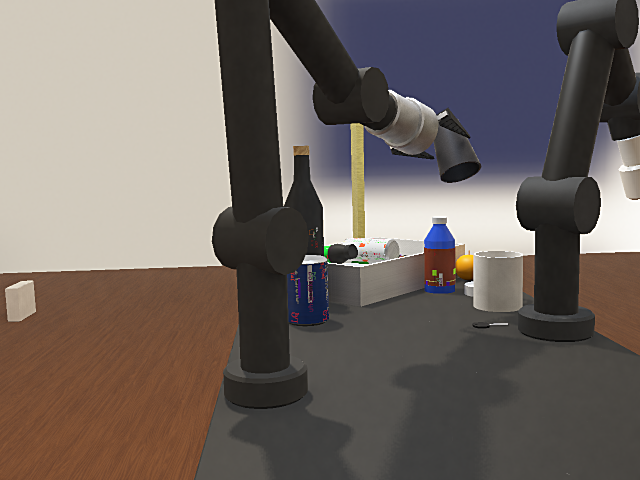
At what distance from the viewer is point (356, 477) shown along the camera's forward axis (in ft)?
1.789

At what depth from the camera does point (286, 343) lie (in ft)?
2.388

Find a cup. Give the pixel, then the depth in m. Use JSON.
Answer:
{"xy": [454, 154], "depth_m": 1.072}

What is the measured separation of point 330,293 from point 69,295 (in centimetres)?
384.5

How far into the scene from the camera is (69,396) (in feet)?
8.412

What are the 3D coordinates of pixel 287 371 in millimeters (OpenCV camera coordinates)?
(-37, 150, 720)

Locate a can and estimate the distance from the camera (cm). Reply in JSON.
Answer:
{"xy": [374, 249], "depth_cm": 140.0}

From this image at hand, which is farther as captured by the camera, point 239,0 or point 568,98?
point 568,98

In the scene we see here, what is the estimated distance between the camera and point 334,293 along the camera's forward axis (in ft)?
4.010

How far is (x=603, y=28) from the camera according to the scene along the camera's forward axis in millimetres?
943

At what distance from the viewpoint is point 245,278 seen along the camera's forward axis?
706mm

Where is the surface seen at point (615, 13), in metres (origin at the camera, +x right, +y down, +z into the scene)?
(0.434, -0.333, 0.927)

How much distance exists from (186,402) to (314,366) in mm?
1765

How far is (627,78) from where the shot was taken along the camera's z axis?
1065mm

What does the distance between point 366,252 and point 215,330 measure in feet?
7.432

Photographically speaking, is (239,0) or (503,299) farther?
(503,299)

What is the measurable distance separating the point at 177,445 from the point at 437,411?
63.31 inches

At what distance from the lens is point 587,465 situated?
0.556 metres
